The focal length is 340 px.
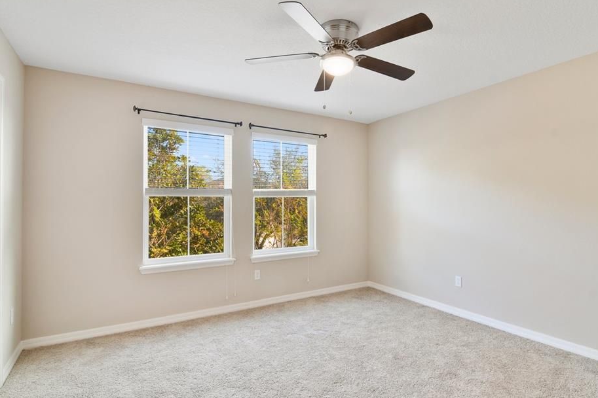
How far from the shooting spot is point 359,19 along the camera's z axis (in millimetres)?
2232

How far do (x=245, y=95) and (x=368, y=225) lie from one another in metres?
2.65

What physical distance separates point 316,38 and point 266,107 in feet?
7.61

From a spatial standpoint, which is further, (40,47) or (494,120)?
(494,120)

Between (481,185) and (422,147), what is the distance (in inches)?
36.8

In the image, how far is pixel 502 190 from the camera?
338cm

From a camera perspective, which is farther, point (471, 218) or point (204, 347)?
point (471, 218)

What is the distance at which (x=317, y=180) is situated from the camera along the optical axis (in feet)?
15.5

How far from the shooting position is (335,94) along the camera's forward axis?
12.5 feet

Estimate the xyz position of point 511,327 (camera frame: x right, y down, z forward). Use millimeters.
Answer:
(2100, 1267, 3269)

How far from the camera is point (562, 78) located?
288 centimetres

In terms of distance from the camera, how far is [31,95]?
10.3 feet

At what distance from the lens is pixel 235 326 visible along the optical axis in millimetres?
3534

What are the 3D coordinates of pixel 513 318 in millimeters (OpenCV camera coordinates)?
(2114, 1178, 3269)

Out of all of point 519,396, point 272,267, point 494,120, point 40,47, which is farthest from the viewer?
point 272,267

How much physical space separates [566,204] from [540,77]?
1191 mm

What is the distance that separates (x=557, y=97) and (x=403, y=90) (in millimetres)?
1401

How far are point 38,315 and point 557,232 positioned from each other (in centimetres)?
470

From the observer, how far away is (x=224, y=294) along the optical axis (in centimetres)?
401

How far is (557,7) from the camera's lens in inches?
80.8

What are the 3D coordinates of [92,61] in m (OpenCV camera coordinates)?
(-1.79, -1.20, 3.00)

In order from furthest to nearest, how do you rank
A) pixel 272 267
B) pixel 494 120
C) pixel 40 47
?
1. pixel 272 267
2. pixel 494 120
3. pixel 40 47
